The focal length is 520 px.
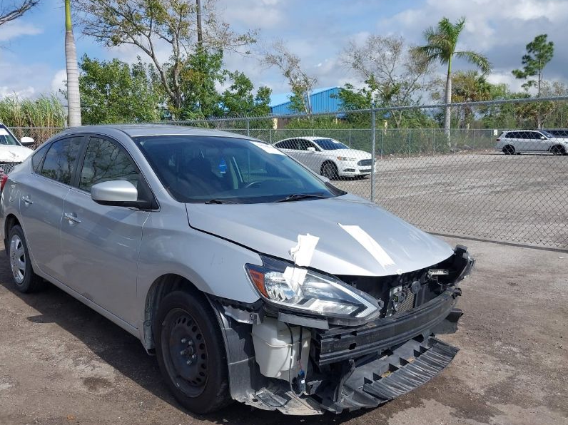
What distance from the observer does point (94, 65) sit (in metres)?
20.2

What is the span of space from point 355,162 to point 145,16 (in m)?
13.2

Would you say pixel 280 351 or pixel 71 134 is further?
pixel 71 134

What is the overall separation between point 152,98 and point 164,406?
61.8 ft

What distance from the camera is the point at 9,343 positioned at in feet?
13.8

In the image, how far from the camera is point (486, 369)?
389 cm

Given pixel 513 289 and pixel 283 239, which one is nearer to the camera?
pixel 283 239

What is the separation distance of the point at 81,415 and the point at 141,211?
1.30 m

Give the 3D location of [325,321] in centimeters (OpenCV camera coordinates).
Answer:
(21, 55, 262)

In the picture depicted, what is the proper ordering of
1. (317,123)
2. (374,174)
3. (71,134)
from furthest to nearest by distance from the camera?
(317,123)
(374,174)
(71,134)

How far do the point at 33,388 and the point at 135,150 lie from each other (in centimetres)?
175

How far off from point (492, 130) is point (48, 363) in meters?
9.64

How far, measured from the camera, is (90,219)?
3.87m

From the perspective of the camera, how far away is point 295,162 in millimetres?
4668

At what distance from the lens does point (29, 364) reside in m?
3.82

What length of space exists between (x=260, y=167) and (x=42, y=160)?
2.33m

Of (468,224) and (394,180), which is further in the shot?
(394,180)

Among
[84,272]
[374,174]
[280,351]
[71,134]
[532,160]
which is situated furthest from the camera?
[532,160]

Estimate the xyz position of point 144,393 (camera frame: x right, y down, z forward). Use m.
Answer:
(-0.91, 1.18, 3.41)

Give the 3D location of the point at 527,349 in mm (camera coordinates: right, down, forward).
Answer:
(1958, 1098, 4228)

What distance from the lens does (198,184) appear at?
11.8 ft

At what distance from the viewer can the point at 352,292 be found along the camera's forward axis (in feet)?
8.99

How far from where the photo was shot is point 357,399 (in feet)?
9.31
